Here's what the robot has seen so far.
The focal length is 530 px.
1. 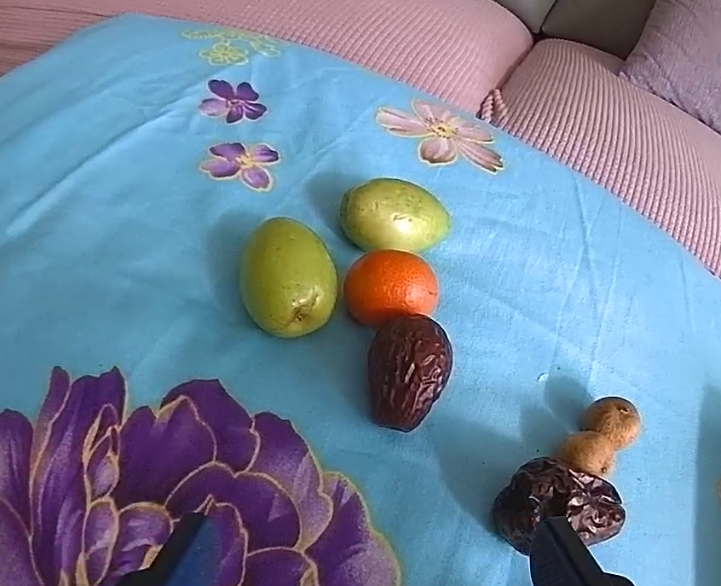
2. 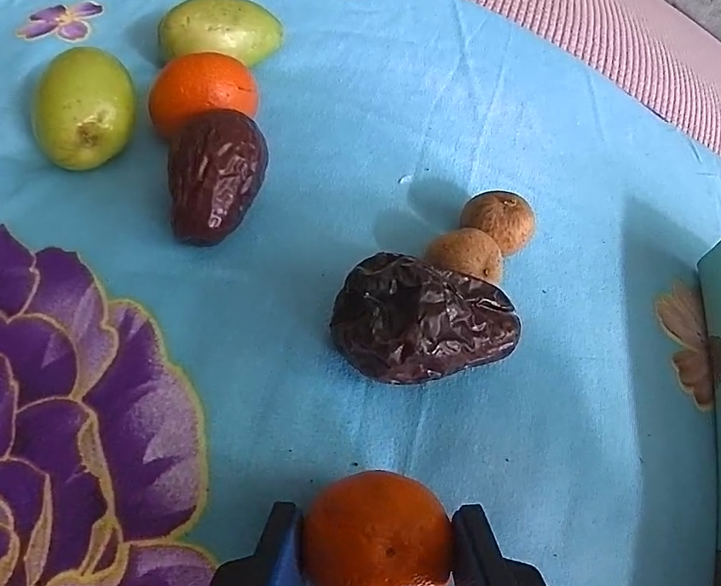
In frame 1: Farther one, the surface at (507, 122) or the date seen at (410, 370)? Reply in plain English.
Of the two, the surface at (507, 122) and the date seen at (410, 370), the farther is the surface at (507, 122).
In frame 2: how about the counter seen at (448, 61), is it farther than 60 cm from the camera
No
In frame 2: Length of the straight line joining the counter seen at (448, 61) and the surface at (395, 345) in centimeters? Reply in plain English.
The distance separating the counter seen at (448, 61) and the surface at (395, 345) is roughly 18.9 cm.
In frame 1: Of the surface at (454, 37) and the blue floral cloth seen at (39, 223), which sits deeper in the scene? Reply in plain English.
Out of the surface at (454, 37) and the blue floral cloth seen at (39, 223), the one further from the camera is the surface at (454, 37).
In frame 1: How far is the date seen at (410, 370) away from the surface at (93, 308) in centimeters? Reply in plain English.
The estimated distance from the surface at (93, 308) to the date seen at (410, 370) is 12.6 cm.
